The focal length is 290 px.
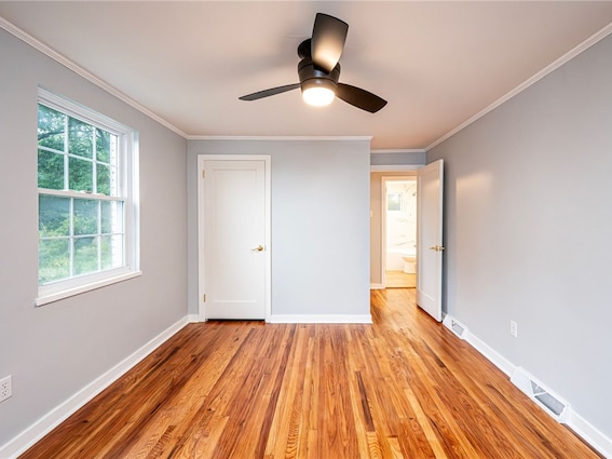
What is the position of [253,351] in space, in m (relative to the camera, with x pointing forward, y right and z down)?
(2.84, -0.52, 1.20)

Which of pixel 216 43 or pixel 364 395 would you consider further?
pixel 364 395

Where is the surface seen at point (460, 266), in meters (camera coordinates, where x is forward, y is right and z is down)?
(3.23, 1.76, 0.42)

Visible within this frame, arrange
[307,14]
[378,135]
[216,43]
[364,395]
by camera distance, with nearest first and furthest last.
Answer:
[307,14] < [216,43] < [364,395] < [378,135]

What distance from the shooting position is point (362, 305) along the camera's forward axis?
3580 millimetres

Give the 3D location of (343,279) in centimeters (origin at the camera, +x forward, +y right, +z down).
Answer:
(359, 48, 62)

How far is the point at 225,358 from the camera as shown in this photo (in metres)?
2.72

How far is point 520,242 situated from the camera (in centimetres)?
225

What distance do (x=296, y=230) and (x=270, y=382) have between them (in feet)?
5.88

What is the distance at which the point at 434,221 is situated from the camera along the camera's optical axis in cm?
367

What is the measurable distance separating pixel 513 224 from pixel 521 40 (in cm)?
135

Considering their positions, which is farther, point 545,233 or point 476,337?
point 476,337

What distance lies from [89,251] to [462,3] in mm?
2854

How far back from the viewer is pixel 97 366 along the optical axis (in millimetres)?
2188

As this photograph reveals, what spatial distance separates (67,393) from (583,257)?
11.1 feet

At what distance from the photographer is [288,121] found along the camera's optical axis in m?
3.03

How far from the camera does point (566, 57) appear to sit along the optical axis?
1.78 m

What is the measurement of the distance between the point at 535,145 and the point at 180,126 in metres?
3.36

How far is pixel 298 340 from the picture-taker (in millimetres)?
3073

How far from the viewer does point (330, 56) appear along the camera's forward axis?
1459 millimetres

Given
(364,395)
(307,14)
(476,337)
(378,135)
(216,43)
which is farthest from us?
(378,135)

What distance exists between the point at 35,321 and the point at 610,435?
3.32 metres

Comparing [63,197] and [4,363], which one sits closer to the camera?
[4,363]
